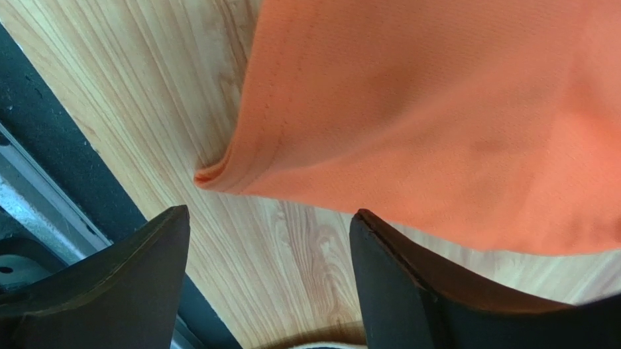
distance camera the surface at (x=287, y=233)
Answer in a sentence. The camera sees the surface at (x=287, y=233) at a depth of 20.6 cm.
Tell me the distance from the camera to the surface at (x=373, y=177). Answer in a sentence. Seen from the camera, the surface at (x=373, y=177) lies at a depth of 17.6 cm.
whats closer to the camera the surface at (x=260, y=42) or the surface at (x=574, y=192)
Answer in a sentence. Between the surface at (x=260, y=42) and the surface at (x=574, y=192), the one closer to the camera is the surface at (x=260, y=42).
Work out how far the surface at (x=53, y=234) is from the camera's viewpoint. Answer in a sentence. From where the picture was taken, the surface at (x=53, y=234) is about 18.0 cm away.
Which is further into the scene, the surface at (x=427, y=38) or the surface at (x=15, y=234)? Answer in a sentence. In this photo, of the surface at (x=427, y=38) and the surface at (x=15, y=234), the more distant one is the surface at (x=15, y=234).
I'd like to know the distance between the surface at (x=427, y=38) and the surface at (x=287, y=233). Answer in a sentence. The straight-line distance between the surface at (x=427, y=38) and the surface at (x=287, y=233) is 11.2 cm.
